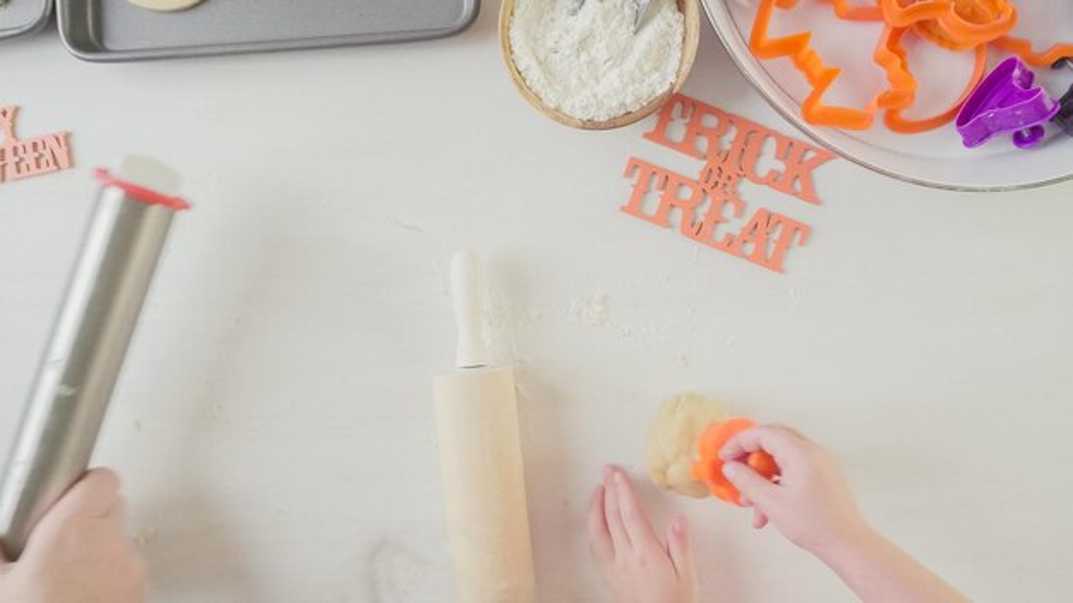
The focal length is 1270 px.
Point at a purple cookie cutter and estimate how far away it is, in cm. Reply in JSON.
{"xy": [1007, 107], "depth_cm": 87.0}
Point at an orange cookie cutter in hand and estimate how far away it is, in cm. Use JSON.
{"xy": [715, 463], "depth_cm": 84.3}
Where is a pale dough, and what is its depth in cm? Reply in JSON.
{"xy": [679, 442], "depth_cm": 87.2}
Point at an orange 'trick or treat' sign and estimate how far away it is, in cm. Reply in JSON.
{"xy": [722, 182], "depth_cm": 93.0}
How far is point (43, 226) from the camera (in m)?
0.934
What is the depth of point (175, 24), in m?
0.926
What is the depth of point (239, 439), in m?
0.923
